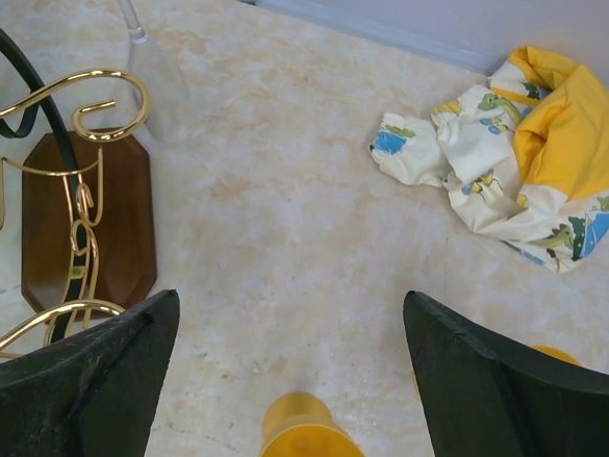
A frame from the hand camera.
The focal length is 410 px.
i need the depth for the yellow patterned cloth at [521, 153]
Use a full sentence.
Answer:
Relative to the camera, the yellow patterned cloth at [521, 153] sits at a depth of 43.8 centimetres.
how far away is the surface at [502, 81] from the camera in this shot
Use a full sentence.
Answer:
The surface at [502, 81] has a depth from the camera of 50.9 centimetres.
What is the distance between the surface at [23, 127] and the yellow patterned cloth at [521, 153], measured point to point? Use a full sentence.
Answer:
A straight line from the surface at [23, 127] to the yellow patterned cloth at [521, 153] would be 47.4 centimetres long.
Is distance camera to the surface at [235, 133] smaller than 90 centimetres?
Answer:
yes
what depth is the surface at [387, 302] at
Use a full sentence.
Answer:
The distance from the camera to the surface at [387, 302] comes out to 46.1 centimetres.
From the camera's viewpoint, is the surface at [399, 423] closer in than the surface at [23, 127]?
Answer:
no
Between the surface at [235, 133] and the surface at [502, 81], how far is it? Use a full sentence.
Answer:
Going straight from the surface at [502, 81] to the surface at [235, 133] covers 33.6 centimetres.
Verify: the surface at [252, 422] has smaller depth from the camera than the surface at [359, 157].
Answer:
yes
